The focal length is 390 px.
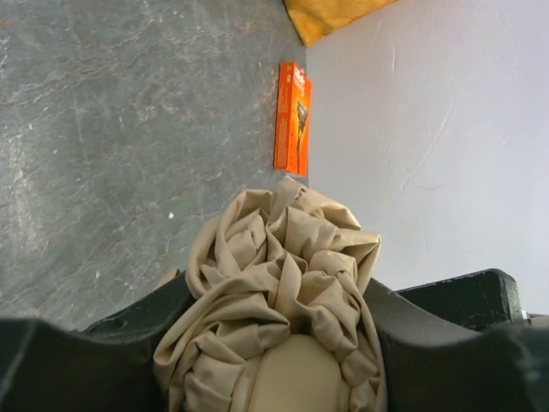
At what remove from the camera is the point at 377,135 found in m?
0.777

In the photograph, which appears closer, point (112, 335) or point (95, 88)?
point (112, 335)

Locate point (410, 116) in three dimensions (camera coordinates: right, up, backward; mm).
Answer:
(265, 174, -749)

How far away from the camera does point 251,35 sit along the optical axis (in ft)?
1.719

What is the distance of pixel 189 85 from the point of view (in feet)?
1.297

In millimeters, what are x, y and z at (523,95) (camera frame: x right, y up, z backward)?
(443, 196, -675)

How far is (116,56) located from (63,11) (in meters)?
0.051

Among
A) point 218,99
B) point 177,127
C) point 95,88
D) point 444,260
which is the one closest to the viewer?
point 95,88

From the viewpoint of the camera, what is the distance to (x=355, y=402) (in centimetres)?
7.7

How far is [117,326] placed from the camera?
2.88 inches

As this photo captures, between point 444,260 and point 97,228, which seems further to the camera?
point 444,260

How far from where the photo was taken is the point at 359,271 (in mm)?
95

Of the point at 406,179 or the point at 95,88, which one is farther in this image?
the point at 406,179

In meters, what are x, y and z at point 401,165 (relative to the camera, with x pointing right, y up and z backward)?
(0.254, 0.081, -0.771)

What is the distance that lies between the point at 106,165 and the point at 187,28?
176 millimetres

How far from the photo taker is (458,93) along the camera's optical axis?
713 mm

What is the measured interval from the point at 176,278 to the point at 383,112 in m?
0.731

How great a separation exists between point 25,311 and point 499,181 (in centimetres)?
75.3

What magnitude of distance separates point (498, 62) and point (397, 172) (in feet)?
0.863

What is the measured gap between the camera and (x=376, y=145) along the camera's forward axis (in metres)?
0.780

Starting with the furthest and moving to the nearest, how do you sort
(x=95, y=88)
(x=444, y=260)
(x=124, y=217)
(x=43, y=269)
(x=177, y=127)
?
(x=444, y=260)
(x=177, y=127)
(x=124, y=217)
(x=95, y=88)
(x=43, y=269)

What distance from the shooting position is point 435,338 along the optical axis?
41mm

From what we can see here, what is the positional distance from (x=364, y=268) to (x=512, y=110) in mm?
742
